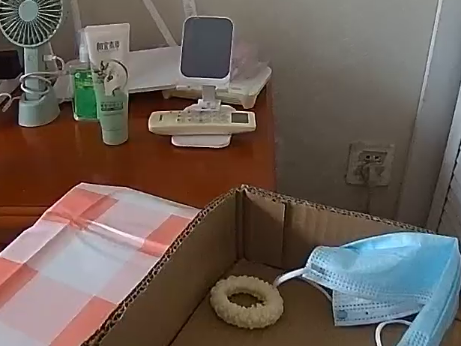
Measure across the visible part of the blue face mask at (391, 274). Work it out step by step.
Physical span ≈ 7.8 cm
Edge pixels: (350, 325), (426, 233)
Apparent span = √((426 − 350)² + (325 − 233)²) = 119 px
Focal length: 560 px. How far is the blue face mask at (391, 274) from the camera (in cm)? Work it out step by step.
Distance from the camera = focal length × physical span / apparent span = 560 × 7.8 / 119 = 36.7 cm
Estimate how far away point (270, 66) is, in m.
0.846
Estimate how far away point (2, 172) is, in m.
0.617
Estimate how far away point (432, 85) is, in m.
0.936
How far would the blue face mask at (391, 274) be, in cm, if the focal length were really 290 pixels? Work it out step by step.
Distance from the camera = focal length × physical span / apparent span = 290 × 7.8 / 119 = 19.0 cm
